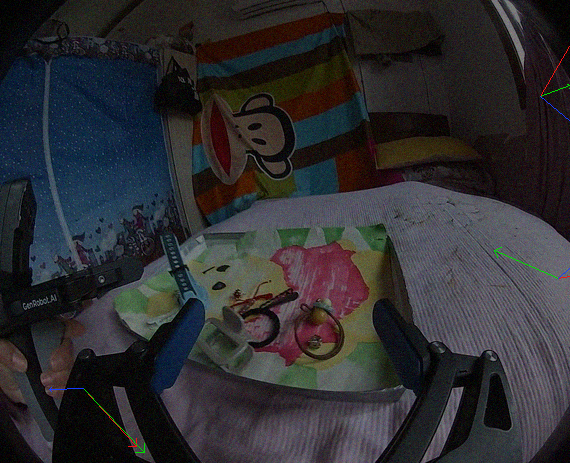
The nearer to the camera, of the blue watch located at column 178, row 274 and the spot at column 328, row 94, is the blue watch located at column 178, row 274.
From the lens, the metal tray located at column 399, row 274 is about 0.234 m away.
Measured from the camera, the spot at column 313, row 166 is 1.415 m away.
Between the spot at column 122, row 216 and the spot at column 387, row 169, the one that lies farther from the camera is the spot at column 387, row 169.
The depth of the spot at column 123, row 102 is 0.720 m.
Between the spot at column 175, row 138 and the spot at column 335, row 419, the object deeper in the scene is the spot at column 175, row 138.
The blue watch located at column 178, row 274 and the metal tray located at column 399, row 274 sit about 0.263 m from each other.
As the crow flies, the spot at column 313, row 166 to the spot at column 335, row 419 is 1.445 m.
